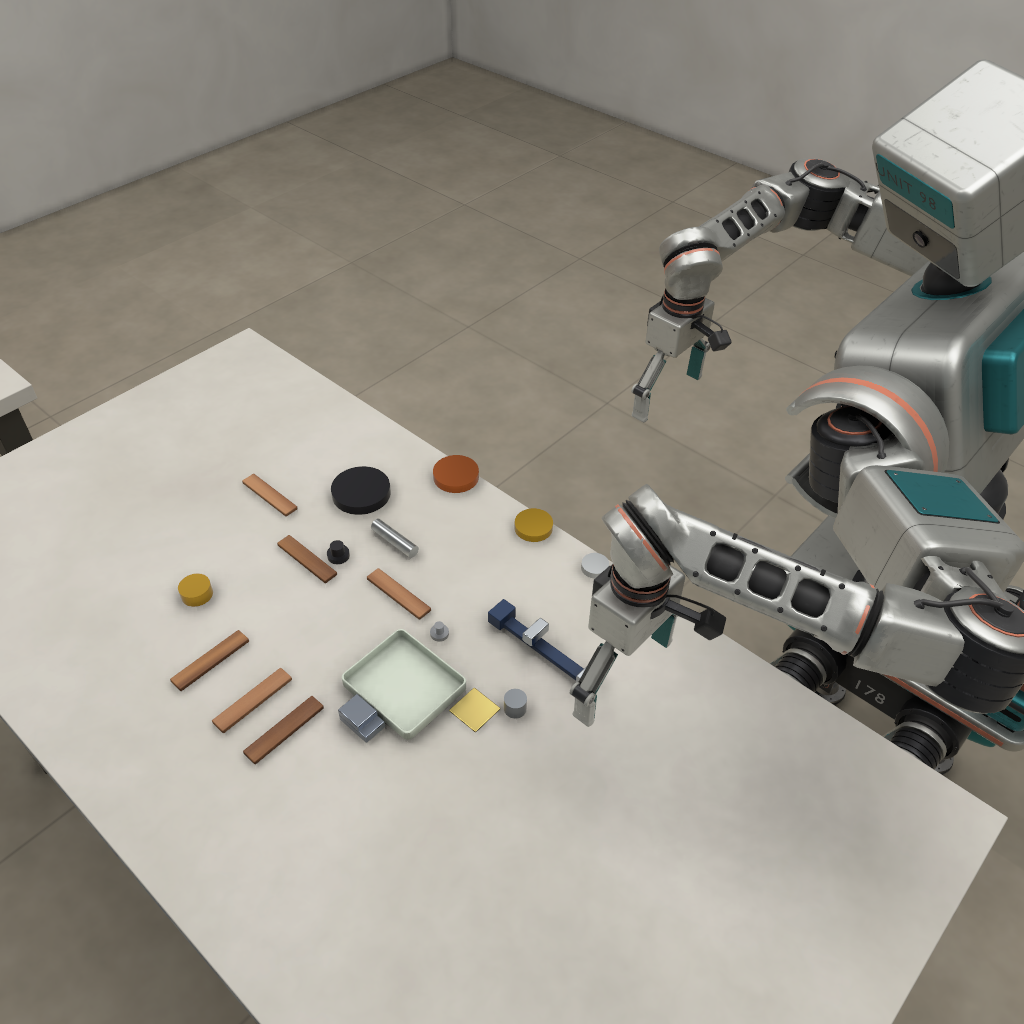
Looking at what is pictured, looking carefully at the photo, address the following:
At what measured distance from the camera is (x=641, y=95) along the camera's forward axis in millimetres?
4229

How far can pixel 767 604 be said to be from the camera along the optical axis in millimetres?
908

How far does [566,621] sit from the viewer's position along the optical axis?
56.31 inches

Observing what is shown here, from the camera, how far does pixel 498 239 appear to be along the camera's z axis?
360.9 cm

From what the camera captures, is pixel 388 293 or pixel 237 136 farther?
pixel 237 136

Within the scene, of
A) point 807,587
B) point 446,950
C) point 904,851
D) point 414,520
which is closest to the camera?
point 807,587

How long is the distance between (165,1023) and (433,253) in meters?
2.658

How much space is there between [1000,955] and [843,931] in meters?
0.930

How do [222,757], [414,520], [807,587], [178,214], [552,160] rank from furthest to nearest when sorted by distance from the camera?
1. [552,160]
2. [178,214]
3. [414,520]
4. [222,757]
5. [807,587]

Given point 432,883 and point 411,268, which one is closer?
point 432,883

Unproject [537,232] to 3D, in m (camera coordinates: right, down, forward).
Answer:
(0.099, -1.083, 3.649)

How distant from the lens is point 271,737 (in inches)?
50.25

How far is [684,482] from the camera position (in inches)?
105.69

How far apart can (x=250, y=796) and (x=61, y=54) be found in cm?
328.6

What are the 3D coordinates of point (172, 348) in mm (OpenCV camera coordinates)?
(-1117, -538, 3098)

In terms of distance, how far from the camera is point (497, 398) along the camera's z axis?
293.8 cm

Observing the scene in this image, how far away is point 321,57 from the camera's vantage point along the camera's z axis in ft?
14.054

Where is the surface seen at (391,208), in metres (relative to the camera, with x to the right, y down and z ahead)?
(-0.482, -1.214, 3.766)

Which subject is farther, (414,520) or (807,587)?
(414,520)

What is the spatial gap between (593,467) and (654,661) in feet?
4.552

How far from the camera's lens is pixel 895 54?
11.191 feet

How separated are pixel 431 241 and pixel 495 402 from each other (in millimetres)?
995

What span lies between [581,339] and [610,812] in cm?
217.6
